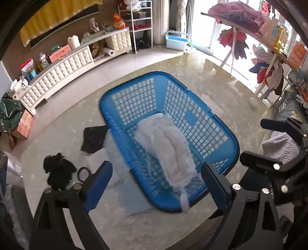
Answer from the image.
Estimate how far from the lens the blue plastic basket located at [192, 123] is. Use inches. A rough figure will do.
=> 10
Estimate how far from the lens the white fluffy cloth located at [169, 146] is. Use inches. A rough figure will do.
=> 9
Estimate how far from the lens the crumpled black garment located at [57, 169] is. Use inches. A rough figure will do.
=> 9
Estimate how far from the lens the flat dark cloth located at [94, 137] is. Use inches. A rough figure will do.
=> 13
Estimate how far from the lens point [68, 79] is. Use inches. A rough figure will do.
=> 41
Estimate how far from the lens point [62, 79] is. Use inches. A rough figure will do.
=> 39
